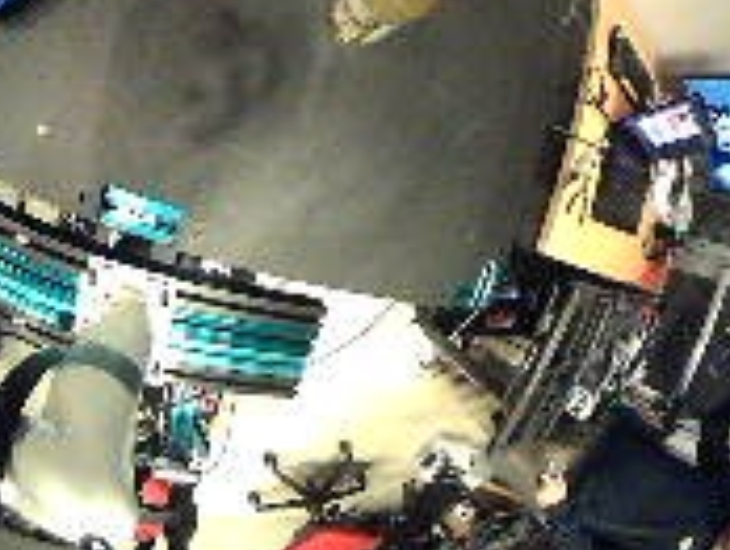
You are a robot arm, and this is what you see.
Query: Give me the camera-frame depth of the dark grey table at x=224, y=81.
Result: That's 11.0 in.
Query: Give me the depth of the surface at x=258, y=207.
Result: That's 13.7 in.
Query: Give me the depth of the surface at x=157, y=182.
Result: That's 11.6 in.
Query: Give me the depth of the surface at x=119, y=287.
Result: That's 15.2 in.
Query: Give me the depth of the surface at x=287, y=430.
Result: That's 55.4 in.
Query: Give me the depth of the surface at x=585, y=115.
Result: That's 21.2 in.
